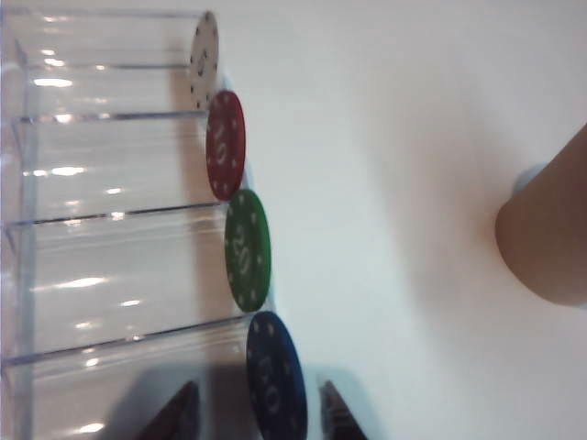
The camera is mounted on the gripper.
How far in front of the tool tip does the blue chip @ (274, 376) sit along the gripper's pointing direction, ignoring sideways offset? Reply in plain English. The forward distance from the fingertips along the tool axis to the blue chip @ (274, 376) is 0.008 m.
